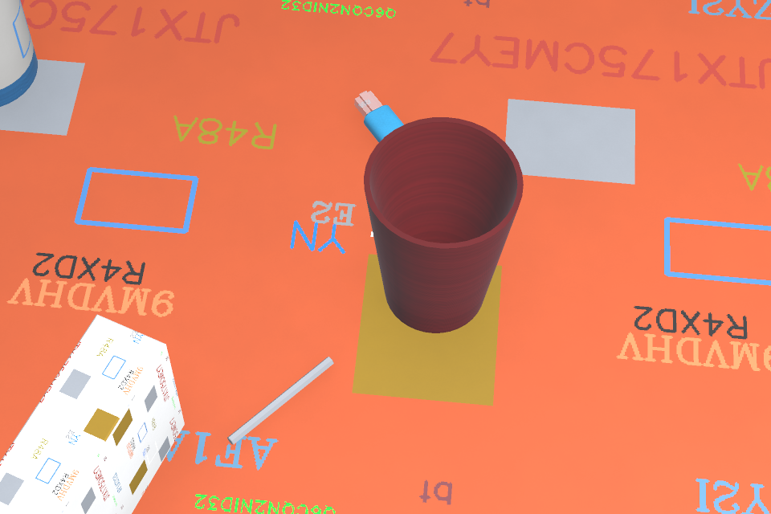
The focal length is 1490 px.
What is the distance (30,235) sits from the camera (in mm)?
853

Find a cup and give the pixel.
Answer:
(440,205)

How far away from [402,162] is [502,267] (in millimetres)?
102

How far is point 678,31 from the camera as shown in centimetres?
93.9

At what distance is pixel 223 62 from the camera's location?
92.1cm

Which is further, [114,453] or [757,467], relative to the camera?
[757,467]

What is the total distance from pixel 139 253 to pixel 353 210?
0.125 metres

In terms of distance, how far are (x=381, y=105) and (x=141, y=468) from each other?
0.271 meters

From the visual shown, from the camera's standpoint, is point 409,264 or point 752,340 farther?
point 752,340

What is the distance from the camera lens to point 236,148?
2.910 feet

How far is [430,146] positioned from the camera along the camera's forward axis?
2.559 ft

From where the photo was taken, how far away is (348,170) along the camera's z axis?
0.880 metres

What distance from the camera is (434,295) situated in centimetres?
77.6

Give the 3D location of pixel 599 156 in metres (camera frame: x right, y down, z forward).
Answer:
(0.127, -0.060, 0.888)

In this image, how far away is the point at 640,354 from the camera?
2.682ft

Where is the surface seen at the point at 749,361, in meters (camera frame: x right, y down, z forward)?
(0.199, 0.057, 0.816)

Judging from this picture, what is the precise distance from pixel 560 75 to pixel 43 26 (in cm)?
32.4

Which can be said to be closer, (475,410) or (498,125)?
(475,410)
